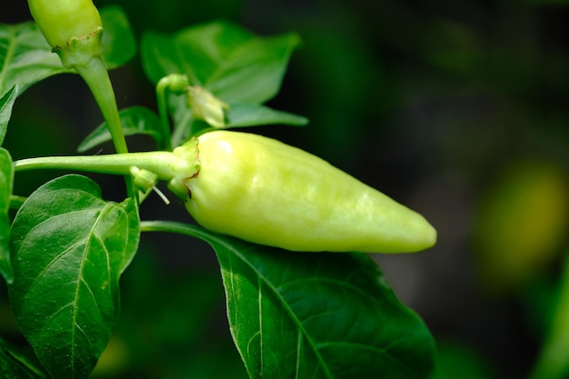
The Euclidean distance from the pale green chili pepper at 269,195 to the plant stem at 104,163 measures 2.5 cm.
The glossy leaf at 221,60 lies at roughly 22.0 cm from the camera.
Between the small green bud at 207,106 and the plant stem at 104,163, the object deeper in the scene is the small green bud.
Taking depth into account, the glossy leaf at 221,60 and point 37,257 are 7.2 cm apart.
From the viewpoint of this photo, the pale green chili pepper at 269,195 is 16.9 cm away.
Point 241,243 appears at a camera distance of 17.7 cm.
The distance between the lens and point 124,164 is 16.6 cm.
